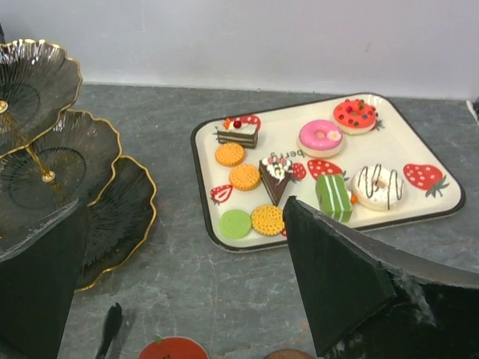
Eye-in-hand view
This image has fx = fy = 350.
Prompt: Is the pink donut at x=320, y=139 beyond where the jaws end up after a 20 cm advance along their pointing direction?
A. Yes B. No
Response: A

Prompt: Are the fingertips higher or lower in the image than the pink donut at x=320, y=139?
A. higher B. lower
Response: B

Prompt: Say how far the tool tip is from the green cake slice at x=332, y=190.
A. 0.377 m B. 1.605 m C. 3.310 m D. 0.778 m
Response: A

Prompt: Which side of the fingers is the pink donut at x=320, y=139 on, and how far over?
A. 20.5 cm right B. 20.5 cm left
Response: A

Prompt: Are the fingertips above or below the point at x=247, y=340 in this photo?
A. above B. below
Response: A

